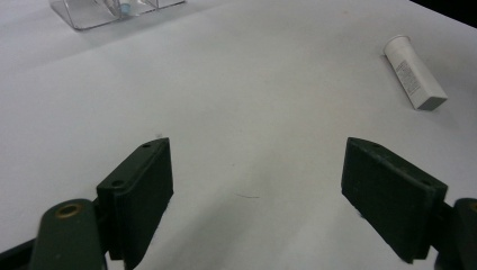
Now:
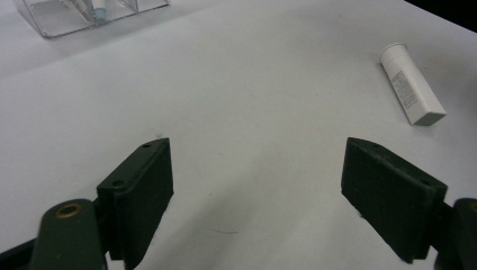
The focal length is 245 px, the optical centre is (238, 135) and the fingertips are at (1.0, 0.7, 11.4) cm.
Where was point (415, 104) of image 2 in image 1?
[418, 90]
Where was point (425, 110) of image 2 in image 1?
[428, 95]
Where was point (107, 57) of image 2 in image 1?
[132, 47]
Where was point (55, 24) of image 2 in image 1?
[85, 17]
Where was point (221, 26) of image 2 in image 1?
[234, 21]
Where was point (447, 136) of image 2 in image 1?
[449, 119]
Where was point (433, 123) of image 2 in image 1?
[436, 107]
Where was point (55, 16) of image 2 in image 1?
[85, 10]
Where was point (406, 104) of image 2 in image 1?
[410, 90]
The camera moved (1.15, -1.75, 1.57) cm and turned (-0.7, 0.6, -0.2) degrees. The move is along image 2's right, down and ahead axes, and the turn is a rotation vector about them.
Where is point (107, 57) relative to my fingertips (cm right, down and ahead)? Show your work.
Same point in image 1: (132, 47)
Lens distortion: small
With the camera's turn undone = (132, 47) rotated by (0.7, -0.6, 0.2) degrees = (129, 43)
Disparity in x = 129 - 107 = 22 px
Pixels from centre = 129 - 238 = -109 px
Depth = (focal length * move right - pixels from centre * move ahead) / disparity = (245 * 1.15 - (-109) * 1.57) / 22 = (281.75 - (-171.13)) / 22 = 452.88 / 22 = 20.6 cm
Right of the camera = (x - centre x) * depth / focal length = (107 - 238) * 20.6 / 245 = -11.0 cm
Down from the camera = (y - centre y) * depth / focal length = (57 - 135) * 20.6 / 245 = -6.6 cm
Offset = (right, down, depth) - fingertips = (-11.0, -6.6, 20.6) - (1.0, 0.7, 11.4) = (-12.0, -7.3, 9.2) cm
If I closed now, would that point be between the fingertips? no
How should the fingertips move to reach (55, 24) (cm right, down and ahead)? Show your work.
Same point in image 1: (85, 17)
Lens distortion: small
With the camera's turn undone = (85, 17) rotated by (0.7, -0.6, 0.2) degrees = (81, 12)
Disparity in x = 81 - 55 = 26 px
Pixels from centre = 81 - 238 = -157 px
Depth = (focal length * move right - pixels from centre * move ahead) / disparity = (245 * 1.15 - (-157) * 1.57) / 26 = (281.75 - (-246.49)) / 26 = 528.24 / 26 = 20.3 cm
Right of the camera ~ -15.3 cm
Down from the camera ~ -9.3 cm
Offset = (right, down, depth) - fingertips = (-15.3, -9.3, 20.3) - (1.0, 0.7, 11.4) = (-16.3, -10.0, 8.9) cm
If I closed now, would that point be between the fingertips? no
